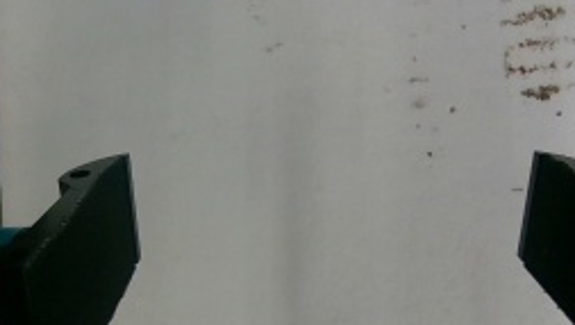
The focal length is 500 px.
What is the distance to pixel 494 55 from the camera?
0.217 metres

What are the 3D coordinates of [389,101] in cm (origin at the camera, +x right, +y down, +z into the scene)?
(4.4, -2.7, 21.6)

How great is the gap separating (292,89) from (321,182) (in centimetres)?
4.3

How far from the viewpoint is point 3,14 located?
8.35 inches

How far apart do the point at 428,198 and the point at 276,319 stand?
0.276 feet

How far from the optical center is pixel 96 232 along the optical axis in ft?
0.279

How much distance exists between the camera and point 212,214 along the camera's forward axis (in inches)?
8.45

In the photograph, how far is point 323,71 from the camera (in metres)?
0.215

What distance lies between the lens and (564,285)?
0.300 feet

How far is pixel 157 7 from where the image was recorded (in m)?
0.214

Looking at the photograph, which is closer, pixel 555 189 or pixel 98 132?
pixel 555 189

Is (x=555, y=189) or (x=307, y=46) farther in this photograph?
(x=307, y=46)

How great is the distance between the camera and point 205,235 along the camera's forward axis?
8.44 inches

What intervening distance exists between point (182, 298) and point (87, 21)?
0.421ft

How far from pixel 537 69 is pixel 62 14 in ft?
0.689

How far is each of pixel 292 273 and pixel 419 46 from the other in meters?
0.114

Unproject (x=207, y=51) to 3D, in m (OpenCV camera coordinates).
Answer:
(-0.035, -0.049, 0.214)

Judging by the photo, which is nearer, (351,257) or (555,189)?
(555,189)

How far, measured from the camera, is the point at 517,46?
0.712ft

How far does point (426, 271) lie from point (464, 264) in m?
0.017

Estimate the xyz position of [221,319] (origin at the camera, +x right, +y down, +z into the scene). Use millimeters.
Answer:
(-29, 68, 215)
